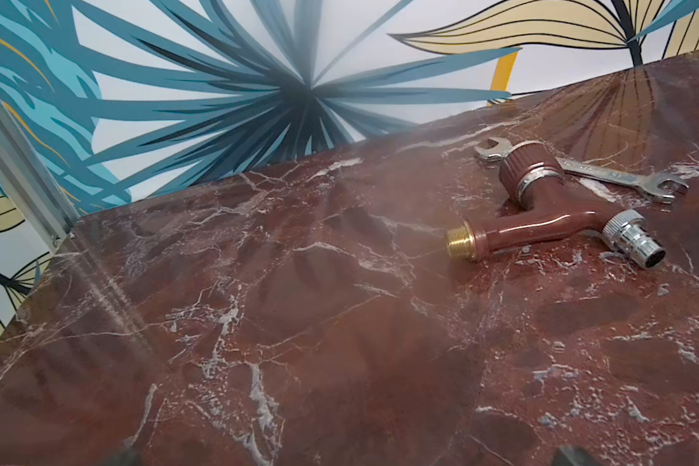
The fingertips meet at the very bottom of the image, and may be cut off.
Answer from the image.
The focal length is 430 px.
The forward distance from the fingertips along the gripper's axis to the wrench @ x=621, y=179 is 21.9cm.
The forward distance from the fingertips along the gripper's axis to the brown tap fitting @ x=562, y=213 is 17.7cm.
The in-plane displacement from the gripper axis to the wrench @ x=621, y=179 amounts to 19.7cm right and 2.1cm down.
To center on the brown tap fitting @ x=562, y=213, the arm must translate right.
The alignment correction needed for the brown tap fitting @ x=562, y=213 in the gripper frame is 13.6cm right and 2.6cm down.
